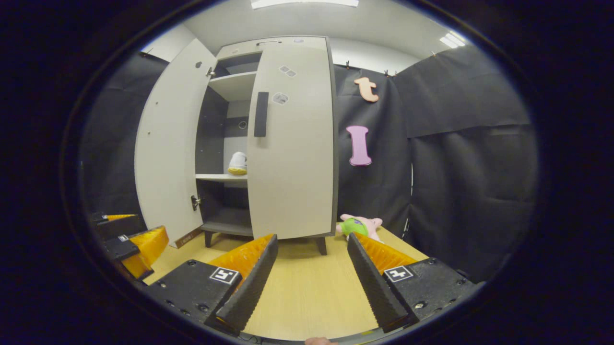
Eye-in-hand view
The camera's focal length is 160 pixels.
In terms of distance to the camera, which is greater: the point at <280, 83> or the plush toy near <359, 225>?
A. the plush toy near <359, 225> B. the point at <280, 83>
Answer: A
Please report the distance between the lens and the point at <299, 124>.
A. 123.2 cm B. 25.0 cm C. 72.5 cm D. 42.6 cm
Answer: D
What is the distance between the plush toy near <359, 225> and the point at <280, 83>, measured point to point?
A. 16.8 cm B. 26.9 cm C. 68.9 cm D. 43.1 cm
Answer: C
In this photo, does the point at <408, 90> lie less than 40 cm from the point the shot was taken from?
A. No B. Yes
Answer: A
